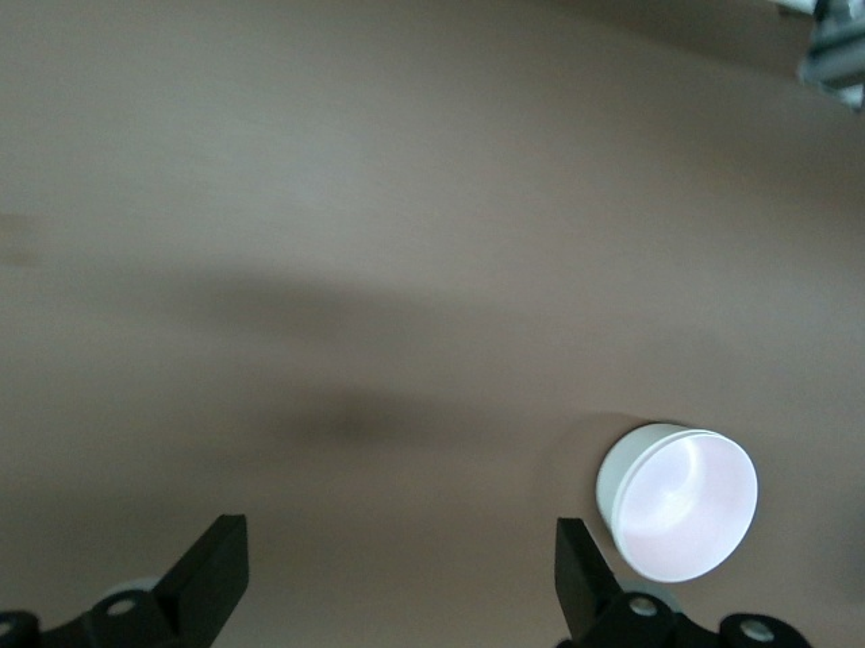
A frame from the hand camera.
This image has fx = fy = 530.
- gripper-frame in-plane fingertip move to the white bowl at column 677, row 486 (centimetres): 20.6 right; 8.8 down
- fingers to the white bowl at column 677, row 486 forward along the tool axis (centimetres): 25.3
